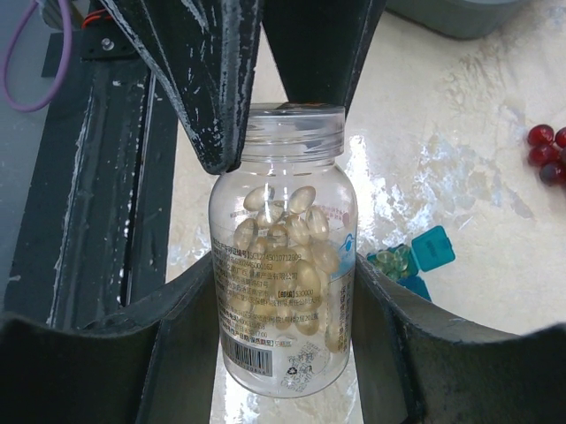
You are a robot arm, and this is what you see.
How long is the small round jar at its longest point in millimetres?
~93 millimetres
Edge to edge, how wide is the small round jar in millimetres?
~46 millimetres
